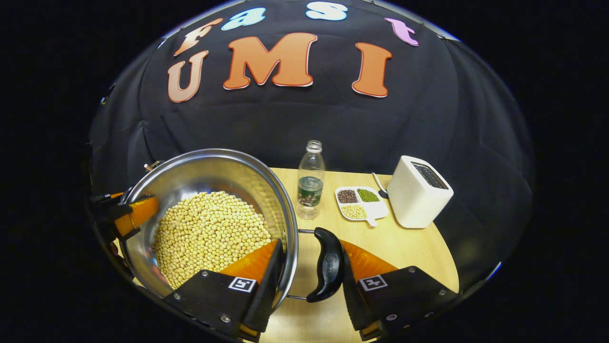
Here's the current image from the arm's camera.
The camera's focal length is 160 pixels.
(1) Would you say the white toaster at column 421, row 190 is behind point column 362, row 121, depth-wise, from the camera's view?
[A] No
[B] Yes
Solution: A
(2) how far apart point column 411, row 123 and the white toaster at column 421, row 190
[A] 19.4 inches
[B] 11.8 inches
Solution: A
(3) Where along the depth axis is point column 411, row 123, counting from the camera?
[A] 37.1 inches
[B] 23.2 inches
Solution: B
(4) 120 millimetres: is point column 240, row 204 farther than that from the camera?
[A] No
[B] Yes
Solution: B
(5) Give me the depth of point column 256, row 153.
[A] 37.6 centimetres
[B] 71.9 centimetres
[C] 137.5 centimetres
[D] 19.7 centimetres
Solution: B
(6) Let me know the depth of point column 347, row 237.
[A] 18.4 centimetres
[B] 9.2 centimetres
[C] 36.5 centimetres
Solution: C
